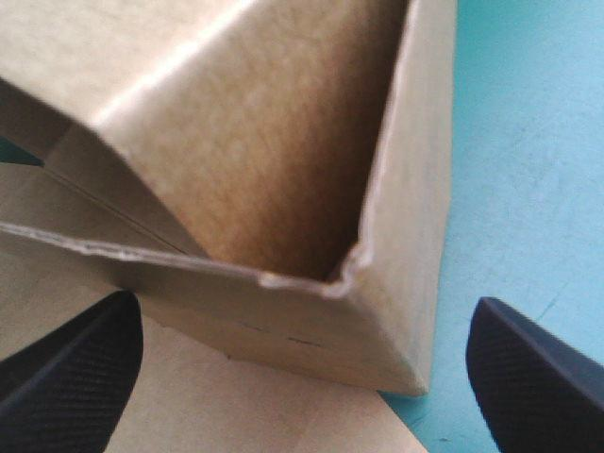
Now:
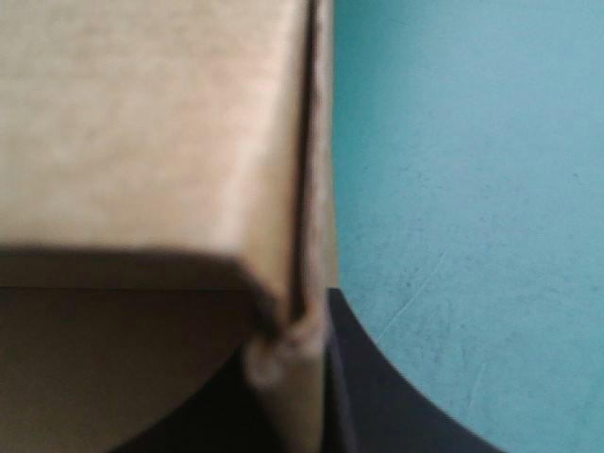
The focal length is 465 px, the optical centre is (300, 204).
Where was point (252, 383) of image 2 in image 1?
on the gripper
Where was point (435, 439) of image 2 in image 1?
on the gripper
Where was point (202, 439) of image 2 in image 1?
on the gripper
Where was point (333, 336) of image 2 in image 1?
on the gripper
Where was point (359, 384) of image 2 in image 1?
on the gripper
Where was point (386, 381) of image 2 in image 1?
on the gripper
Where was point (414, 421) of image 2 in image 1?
on the gripper
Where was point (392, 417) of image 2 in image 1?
on the gripper
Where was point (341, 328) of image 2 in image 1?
on the gripper
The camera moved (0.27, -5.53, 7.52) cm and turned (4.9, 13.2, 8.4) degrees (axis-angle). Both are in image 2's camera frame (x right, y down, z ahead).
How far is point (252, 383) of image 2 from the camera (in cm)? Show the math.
Same point in image 1: it moves with the camera, so can't triangulate
Estimated depth ≈ 7.8 cm
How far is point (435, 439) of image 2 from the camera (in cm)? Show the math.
Same point in image 1: it moves with the camera, so can't triangulate
Estimated depth ≈ 6.2 cm
